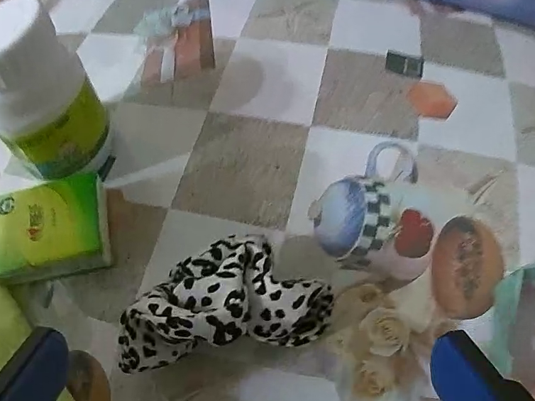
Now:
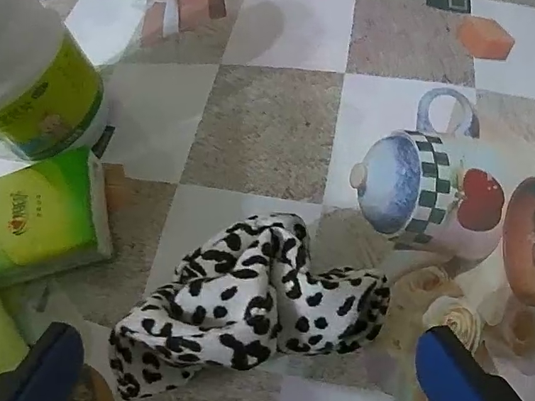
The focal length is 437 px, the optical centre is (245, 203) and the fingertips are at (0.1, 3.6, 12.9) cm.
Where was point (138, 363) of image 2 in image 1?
[140, 340]
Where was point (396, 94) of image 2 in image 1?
[351, 145]
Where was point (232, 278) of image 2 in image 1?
[216, 277]
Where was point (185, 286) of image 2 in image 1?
[180, 282]
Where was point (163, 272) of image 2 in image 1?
[157, 276]
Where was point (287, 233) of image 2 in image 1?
[257, 249]
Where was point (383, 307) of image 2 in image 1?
[328, 310]
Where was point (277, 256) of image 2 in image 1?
[249, 265]
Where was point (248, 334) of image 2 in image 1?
[227, 316]
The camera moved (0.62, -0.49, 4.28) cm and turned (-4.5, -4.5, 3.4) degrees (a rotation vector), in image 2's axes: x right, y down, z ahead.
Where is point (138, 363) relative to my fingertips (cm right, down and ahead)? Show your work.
Same point in image 1: (140, 340)
Lens distortion: significant, but it mostly cancels in the depth
With the camera's turn undone = (140, 340) rotated by (4.5, 4.5, -3.4) degrees = (184, 306)
Shift in y = 306 - 363 = -57 px
Pixels from centre = 306 - 203 = 103 px
Depth = (focal length * move down - pixels from centre * move ahead) / shift = (437 * (-0.49) - 103 * 4.28) / (-57) = (-214.13 - 440.84) / (-57) = -654.97 / (-57) = 11.5 cm
Right of the camera ≈ -3.0 cm
Down from the camera ≈ 4.5 cm
Offset = (right, down, depth) - fingertips = (-3.0, 4.5, 11.5) - (0.1, 3.6, 12.9) = (-3.1, 0.9, -1.4) cm
Is that point where the fingertips would close? maybe
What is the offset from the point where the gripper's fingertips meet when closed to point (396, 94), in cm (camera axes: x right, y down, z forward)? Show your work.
Same point in image 1: (351, 145)
Lens distortion: too large to triangulate
Estimated depth ≈ 18.2 cm
Right of the camera ≈ 6.7 cm
Down from the camera ≈ -4.8 cm
Offset = (right, down, depth) - fingertips = (6.7, -4.8, 18.2) - (0.1, 3.6, 12.9) = (6.6, -8.4, 5.3) cm
Is that point where the fingertips would close? no
